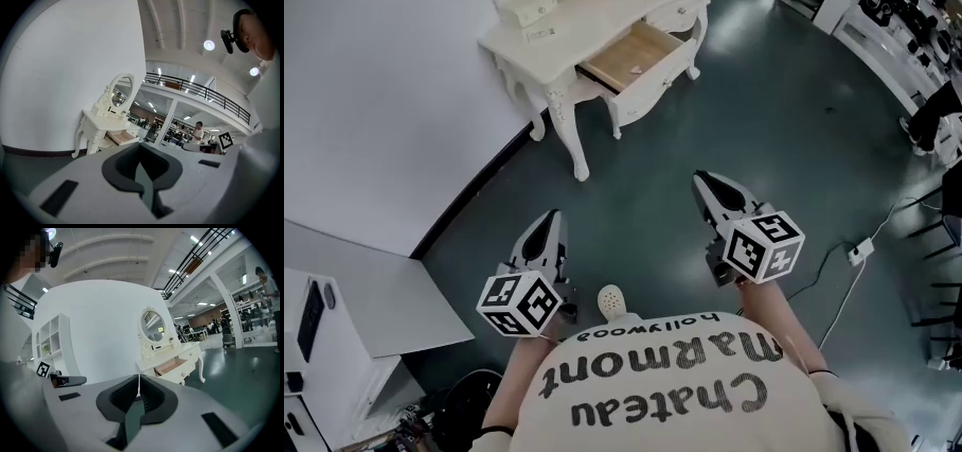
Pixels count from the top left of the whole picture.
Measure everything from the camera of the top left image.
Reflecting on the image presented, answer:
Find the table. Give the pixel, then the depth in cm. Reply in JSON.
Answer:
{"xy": [102, 126], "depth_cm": 53.5}

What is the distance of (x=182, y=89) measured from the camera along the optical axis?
3162mm

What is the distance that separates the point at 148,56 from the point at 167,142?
19.145 ft

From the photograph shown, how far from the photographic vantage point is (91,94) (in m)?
0.700

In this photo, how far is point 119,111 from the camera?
1.218 meters

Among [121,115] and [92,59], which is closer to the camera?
[92,59]

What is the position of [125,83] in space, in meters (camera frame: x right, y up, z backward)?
(-0.295, 0.563, -1.268)

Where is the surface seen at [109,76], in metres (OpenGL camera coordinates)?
(-0.418, 0.493, -0.816)

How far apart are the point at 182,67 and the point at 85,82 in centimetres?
570.6

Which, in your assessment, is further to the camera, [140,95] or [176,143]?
[140,95]

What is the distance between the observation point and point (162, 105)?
475.2cm

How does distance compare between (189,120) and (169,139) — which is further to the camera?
(189,120)

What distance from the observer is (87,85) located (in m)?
0.622

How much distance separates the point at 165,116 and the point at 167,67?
448.4cm

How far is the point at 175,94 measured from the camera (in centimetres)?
287.6

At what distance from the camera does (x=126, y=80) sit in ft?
4.047

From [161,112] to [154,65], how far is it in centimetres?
440.0

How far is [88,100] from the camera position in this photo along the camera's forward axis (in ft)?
2.288
